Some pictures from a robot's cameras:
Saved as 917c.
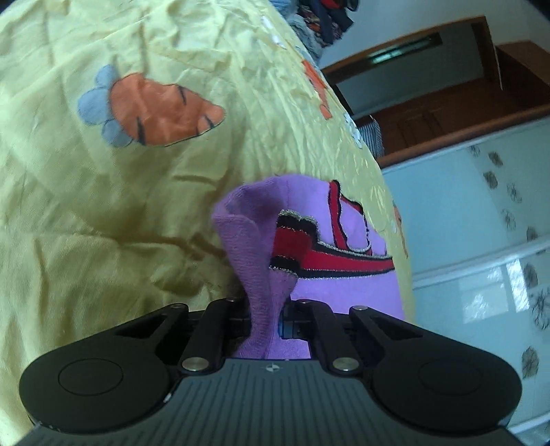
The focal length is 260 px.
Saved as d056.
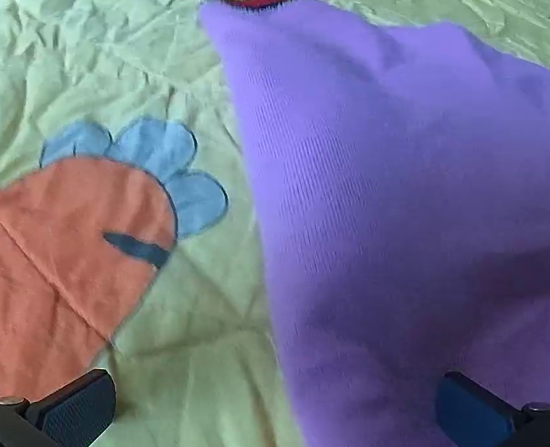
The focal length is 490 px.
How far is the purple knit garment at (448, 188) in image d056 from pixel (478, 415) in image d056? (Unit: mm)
Somewhere around 109 millimeters.
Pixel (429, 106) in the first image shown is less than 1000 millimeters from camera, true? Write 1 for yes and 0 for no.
0
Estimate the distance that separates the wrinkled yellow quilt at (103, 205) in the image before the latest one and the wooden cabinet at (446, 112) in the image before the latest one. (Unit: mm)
Just about 2740 millimeters.
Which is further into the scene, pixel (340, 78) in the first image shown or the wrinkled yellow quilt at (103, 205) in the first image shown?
Pixel (340, 78) in the first image shown is the more distant one.
